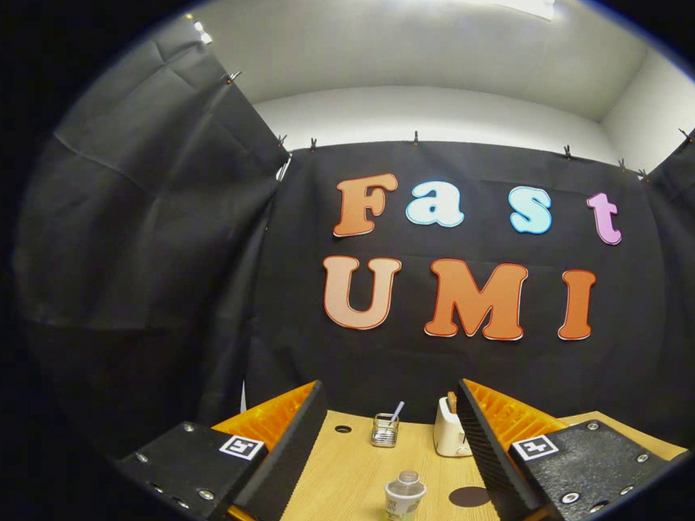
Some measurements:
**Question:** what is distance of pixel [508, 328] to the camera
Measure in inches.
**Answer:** 27.6

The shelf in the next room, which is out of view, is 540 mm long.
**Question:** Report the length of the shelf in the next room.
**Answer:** The shelf in the next room is 540 mm long.

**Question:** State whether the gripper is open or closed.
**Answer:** The gripper is open, with a wide gap between its two fingers.

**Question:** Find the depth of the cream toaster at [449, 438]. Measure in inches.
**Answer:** 17.0

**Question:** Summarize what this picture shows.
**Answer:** A two-fingered gripper faces a wooden table holding a few small items, including a clear container and a white appliance, in front of a black cloth backdrop with colorful letters reading "Fast UMI".

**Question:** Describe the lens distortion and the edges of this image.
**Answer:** The image has a wide fisheye look, with curved lines and dark, rounded corners.

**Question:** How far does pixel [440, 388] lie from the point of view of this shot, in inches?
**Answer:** 28.3

